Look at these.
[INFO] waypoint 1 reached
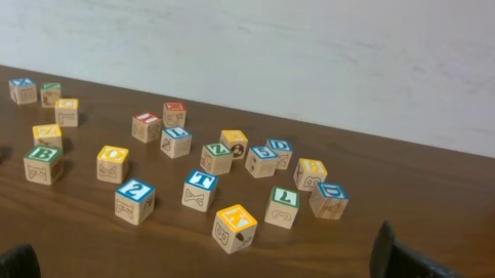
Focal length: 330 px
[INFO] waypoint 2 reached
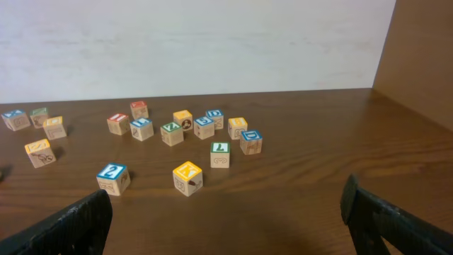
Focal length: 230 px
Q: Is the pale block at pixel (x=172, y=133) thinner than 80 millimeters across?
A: yes
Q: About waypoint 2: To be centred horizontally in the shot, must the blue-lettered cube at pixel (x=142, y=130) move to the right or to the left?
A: right
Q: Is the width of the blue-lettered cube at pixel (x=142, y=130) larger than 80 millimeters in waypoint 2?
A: no
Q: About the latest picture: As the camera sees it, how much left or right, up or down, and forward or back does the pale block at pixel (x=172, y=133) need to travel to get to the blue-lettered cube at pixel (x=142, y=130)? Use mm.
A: 58 millimeters left, 5 millimeters up, 16 millimeters forward
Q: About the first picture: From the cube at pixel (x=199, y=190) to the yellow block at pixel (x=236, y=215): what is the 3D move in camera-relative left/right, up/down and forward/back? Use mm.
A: 35 millimeters right, 20 millimeters down, 35 millimeters back
